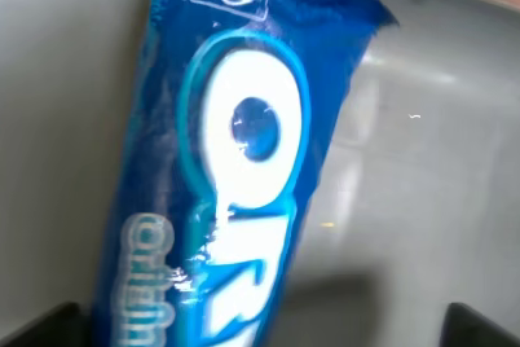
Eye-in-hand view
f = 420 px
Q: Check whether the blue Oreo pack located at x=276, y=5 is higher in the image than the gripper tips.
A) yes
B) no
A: A) yes
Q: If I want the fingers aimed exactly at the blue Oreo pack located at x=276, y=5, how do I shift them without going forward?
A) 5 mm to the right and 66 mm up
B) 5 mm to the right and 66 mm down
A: A) 5 mm to the right and 66 mm up
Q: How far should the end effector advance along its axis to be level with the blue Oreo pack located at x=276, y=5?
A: 18 mm.
